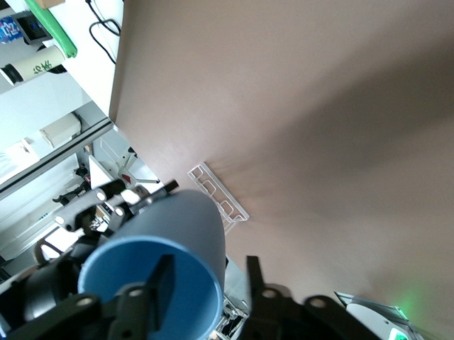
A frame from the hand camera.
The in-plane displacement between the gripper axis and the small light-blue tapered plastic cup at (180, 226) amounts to 17 mm left and 28 mm up.
